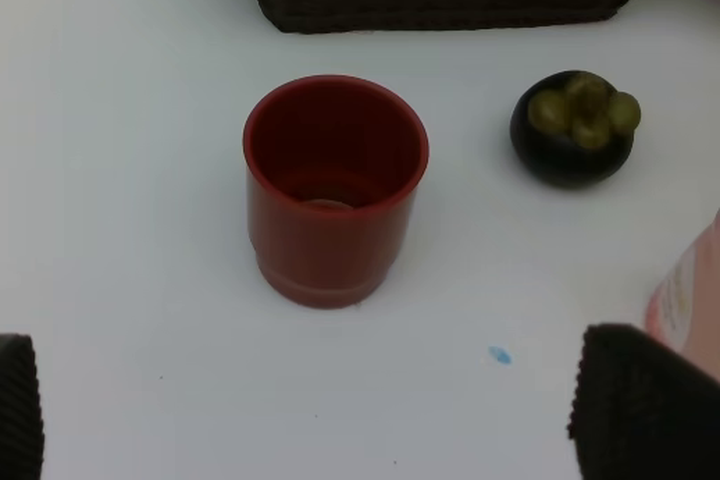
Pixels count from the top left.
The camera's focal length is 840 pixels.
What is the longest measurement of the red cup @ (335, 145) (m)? The maximum extent of the red cup @ (335, 145) is roughly 0.110 meters.
